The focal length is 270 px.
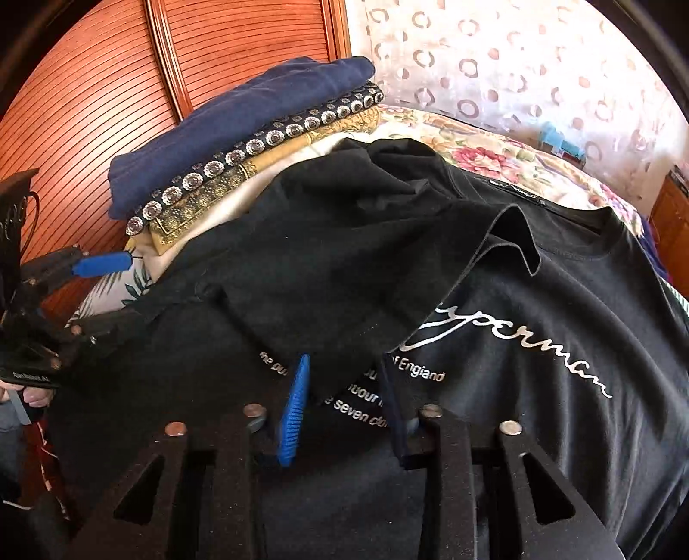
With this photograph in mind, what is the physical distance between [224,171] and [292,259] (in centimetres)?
13.6

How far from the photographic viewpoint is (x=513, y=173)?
0.613m

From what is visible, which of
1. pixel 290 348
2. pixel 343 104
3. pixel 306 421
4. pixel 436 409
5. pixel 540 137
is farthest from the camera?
pixel 540 137

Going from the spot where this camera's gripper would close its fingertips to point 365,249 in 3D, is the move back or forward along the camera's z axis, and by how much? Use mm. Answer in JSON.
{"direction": "forward", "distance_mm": 33}

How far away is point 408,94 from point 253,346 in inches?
76.90

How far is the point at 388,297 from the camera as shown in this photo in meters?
0.140

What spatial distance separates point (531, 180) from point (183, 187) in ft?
2.741

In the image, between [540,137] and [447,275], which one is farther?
[540,137]

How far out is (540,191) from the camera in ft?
1.831

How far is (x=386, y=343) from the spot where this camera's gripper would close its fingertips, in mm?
25

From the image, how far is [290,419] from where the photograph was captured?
0.257ft

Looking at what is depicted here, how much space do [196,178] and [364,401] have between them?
23.1 centimetres

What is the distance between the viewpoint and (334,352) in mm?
129

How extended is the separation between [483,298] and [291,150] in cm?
23.0

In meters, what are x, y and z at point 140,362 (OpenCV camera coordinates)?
(-0.138, 0.043, 0.143)

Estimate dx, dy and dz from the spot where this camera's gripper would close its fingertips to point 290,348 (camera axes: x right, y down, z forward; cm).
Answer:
(-2.7, -1.1, 0.7)

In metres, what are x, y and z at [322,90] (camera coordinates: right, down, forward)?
(-0.021, -0.228, 0.230)

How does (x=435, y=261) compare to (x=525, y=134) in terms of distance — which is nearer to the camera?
(x=435, y=261)

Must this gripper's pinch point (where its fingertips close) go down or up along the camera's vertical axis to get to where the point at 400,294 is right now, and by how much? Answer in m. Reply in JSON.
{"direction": "up", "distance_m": 0.039}

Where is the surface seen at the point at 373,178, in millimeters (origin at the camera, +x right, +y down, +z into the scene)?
(24, -92, 190)

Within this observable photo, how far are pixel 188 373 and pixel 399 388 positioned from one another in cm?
12.0

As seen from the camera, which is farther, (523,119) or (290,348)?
(523,119)

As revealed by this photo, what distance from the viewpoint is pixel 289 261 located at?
0.547ft

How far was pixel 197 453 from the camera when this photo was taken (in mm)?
60

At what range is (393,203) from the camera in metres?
0.189

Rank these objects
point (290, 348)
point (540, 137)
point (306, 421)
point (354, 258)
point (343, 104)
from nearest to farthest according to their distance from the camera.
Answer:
point (306, 421)
point (290, 348)
point (354, 258)
point (343, 104)
point (540, 137)

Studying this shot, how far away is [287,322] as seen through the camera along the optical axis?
14.7cm
